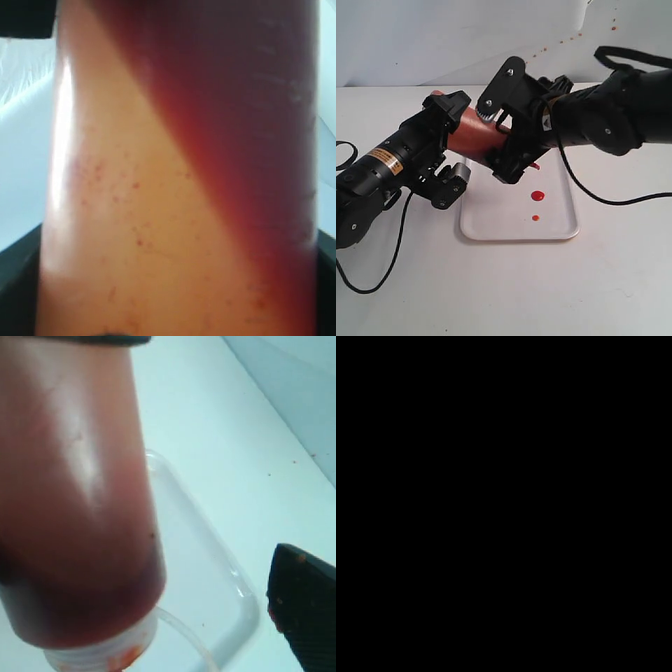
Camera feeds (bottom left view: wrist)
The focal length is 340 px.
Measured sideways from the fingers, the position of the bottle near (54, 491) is 2.0 centimeters to the left.
